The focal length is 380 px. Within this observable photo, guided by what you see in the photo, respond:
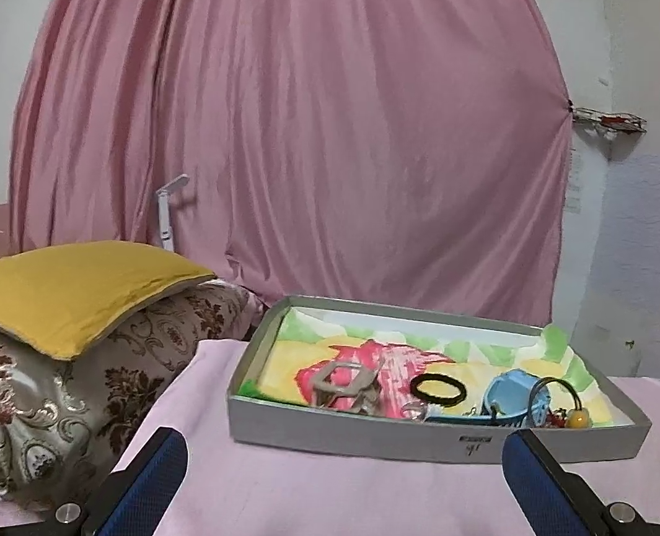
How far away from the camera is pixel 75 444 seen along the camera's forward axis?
38.0 centimetres

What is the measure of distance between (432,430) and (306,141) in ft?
4.15

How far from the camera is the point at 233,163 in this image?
1360mm

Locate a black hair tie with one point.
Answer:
(437,389)

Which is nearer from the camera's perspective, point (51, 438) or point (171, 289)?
point (51, 438)

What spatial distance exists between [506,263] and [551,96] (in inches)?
28.44

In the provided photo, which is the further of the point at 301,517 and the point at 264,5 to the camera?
the point at 264,5

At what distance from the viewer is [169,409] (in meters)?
0.26

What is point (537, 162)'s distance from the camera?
1.30m

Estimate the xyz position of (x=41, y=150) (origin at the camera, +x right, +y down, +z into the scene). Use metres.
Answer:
(-1.333, -0.609, 1.344)

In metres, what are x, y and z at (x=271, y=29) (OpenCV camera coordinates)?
(-0.227, -0.928, 1.248)

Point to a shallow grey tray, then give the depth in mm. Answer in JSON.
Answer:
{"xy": [352, 441], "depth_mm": 224}

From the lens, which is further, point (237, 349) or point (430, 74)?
point (430, 74)

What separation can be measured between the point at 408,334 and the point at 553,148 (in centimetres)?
128.6

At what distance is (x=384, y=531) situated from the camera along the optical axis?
0.17 metres

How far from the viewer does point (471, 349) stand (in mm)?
433

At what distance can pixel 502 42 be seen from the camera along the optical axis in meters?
1.18

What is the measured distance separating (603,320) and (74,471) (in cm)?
172.1

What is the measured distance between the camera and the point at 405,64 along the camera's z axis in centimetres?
122.9
